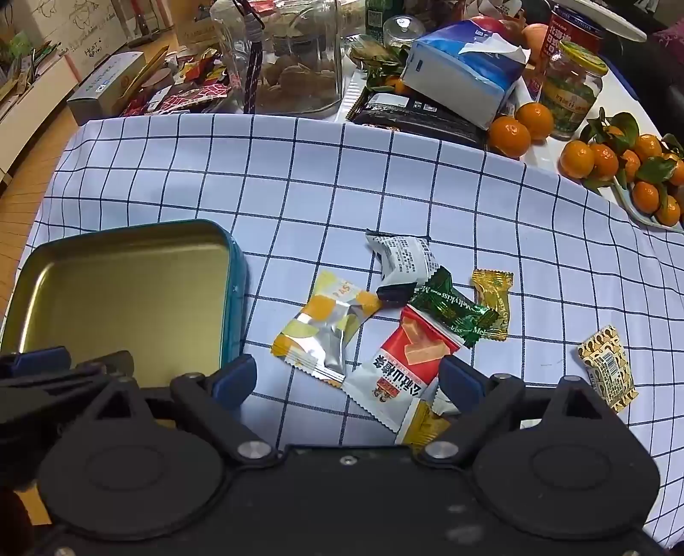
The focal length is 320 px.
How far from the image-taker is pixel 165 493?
38 millimetres

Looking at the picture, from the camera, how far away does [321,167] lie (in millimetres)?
261

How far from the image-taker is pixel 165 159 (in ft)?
0.85

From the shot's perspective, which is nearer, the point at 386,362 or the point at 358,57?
the point at 386,362

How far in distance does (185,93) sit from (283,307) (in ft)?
0.96

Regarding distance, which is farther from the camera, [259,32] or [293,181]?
[293,181]

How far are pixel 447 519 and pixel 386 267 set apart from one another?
193 millimetres

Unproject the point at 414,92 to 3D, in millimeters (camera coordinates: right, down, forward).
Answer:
(69, -203, 295)

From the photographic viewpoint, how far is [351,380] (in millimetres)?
200

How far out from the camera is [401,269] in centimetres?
21.0

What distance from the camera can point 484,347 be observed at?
0.702ft

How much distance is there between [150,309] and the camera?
0.23 m

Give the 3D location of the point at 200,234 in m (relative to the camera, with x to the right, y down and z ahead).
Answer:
(-0.123, -0.039, 0.239)

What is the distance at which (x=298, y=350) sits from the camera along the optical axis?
203 mm

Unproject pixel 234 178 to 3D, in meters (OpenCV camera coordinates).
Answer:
(-0.105, -0.093, 0.265)

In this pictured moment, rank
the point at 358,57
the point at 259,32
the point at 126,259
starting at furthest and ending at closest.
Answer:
the point at 358,57 → the point at 126,259 → the point at 259,32

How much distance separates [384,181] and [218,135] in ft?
0.52

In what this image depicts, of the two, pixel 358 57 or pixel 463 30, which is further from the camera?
pixel 358 57

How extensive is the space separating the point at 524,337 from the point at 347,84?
324 mm

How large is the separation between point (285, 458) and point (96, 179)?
357 mm

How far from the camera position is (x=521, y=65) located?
263 mm

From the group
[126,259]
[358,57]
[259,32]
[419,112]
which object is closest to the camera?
[259,32]

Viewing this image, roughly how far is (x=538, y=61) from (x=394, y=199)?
1.056ft
